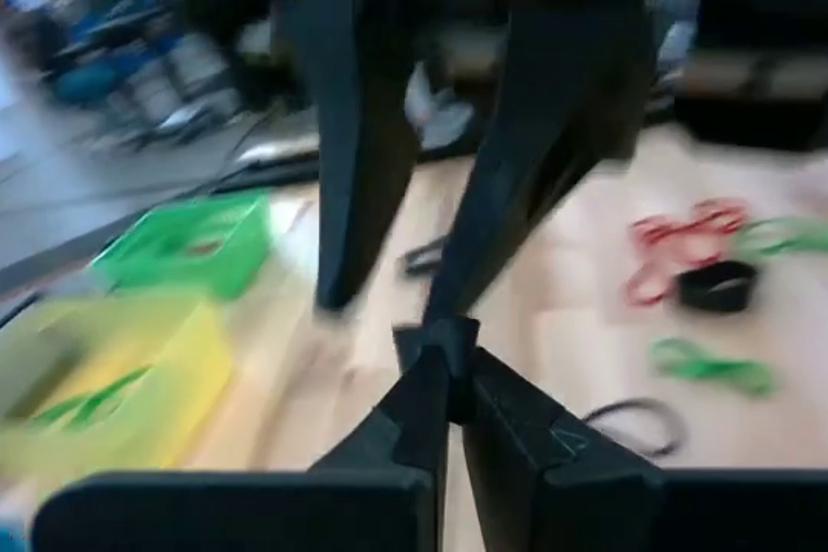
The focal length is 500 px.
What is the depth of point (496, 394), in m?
0.080
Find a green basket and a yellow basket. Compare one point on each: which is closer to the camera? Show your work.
Green basket: at (195, 244), depth: about 55.3 cm
Yellow basket: at (147, 335), depth: about 40.6 cm
Compare the depths: 40.6 < 55.3
Closer to the camera: yellow basket
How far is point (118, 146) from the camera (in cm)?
456.7
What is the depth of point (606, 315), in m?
0.333
